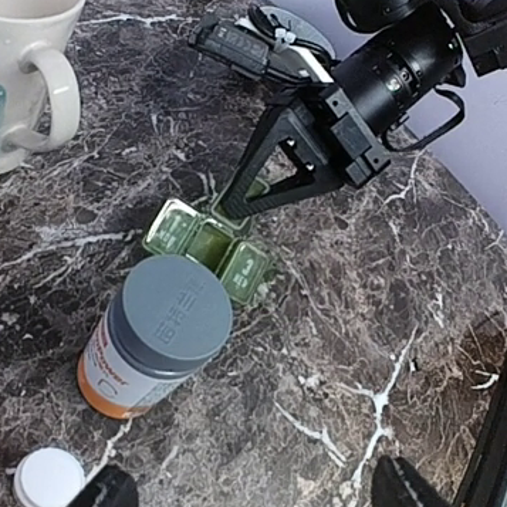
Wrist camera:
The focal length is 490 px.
Query: If this image were projected onto a see-through screen, is the mug on the left or right for viewers on the projector's side?
Result: Left
Query: To spot the mug near the beginning of an edge-to-edge sweep of the photo, should the sweep begin at the left or right edge?
Result: Left
